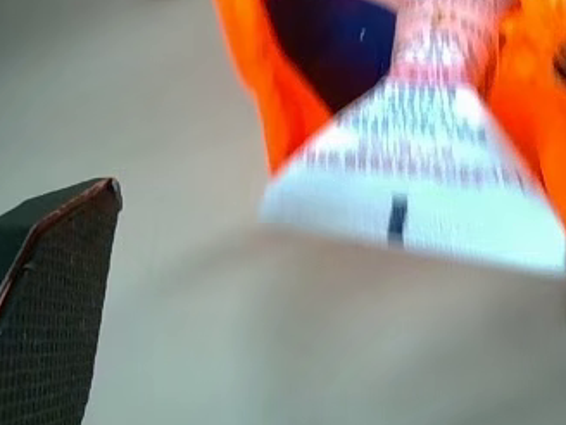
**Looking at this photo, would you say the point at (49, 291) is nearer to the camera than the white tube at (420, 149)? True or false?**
true

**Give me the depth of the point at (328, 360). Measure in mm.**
153 mm

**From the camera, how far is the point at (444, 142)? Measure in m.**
0.136 m

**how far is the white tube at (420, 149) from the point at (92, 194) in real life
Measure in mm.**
70 mm

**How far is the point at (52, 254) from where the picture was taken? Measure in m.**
0.078 m

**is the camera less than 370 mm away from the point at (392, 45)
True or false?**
true

